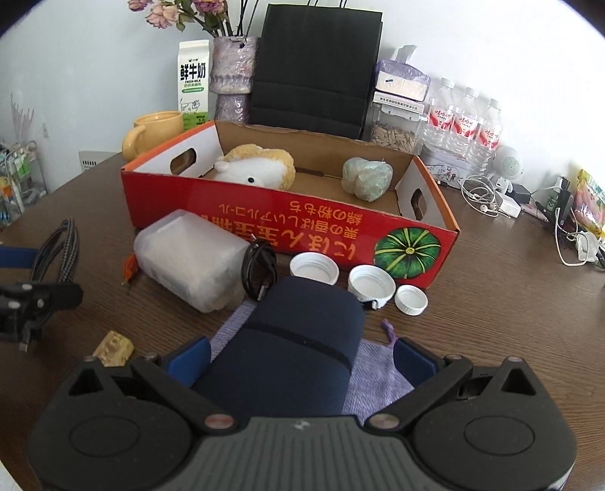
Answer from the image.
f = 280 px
[request] Find the depth of the spot at (407, 238).
A: 22.2 cm B: 10.3 cm
[reply] A: 22.2 cm
[request] What's the as-the-crow-flies distance from the spot at (316, 259) to the spot at (413, 151)?
A: 103.8 cm B: 41.5 cm C: 164.1 cm D: 65.6 cm
[reply] B: 41.5 cm
[request] How long would a straight line from the spot at (115, 170) to the spot at (143, 170) be?
A: 22.0 cm B: 15.6 cm
[reply] A: 22.0 cm
[request] For this image, determine the depth of the spot at (413, 151).
A: 73.4 cm B: 24.4 cm C: 35.2 cm D: 50.8 cm
[reply] D: 50.8 cm
[request] Is the spot at (80, 157) farther from the camera than the spot at (115, 170), or is it the other way around?
A: the spot at (80, 157) B: the spot at (115, 170)
[reply] A: the spot at (80, 157)
